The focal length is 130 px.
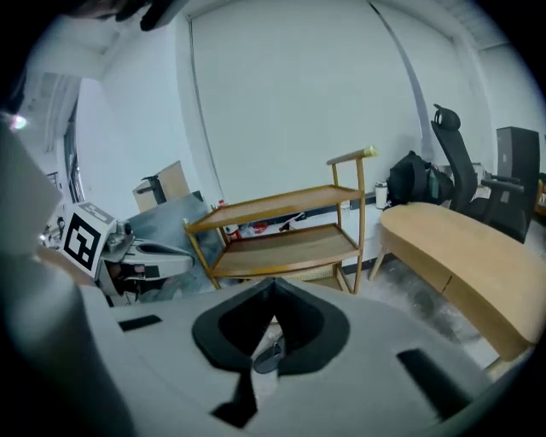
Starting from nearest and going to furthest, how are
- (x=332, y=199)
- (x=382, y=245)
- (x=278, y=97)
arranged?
(x=332, y=199)
(x=382, y=245)
(x=278, y=97)

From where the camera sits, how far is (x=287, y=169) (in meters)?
0.773

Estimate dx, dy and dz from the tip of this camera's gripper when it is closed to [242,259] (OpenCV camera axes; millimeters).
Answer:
(-152, 163, 488)

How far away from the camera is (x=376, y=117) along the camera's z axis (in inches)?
24.59

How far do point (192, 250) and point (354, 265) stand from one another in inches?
38.49

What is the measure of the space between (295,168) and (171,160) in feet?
2.509

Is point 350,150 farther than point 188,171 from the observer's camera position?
Yes

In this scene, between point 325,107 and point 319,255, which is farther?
point 325,107

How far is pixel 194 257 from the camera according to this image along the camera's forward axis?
49.9cm

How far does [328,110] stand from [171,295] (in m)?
1.208

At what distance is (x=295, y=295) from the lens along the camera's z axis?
0.070 metres

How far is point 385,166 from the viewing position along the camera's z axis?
74.1 centimetres

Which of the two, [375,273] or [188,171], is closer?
[188,171]

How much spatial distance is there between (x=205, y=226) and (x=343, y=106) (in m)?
1.029

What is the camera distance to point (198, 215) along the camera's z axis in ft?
1.915

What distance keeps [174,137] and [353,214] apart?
48.59 inches

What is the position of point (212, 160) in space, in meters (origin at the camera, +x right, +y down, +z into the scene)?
(-0.412, -0.348, 0.751)

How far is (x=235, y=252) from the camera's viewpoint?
25.86 inches

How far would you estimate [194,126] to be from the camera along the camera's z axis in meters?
0.612

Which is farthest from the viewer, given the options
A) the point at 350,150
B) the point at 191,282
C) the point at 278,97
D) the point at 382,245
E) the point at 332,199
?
the point at 350,150

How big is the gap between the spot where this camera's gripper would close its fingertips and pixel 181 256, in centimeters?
14.3

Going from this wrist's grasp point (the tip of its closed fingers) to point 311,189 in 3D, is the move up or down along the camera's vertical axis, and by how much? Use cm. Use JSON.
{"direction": "up", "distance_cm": 18.4}

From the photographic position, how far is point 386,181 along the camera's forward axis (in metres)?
0.773

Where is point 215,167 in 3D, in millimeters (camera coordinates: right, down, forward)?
(-393, -307, 772)

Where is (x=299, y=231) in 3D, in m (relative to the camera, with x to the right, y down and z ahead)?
(0.138, 0.097, 0.715)

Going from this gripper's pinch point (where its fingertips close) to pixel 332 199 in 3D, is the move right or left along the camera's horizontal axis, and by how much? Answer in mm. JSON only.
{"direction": "right", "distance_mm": 179}

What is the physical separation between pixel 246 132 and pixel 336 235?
0.773 metres
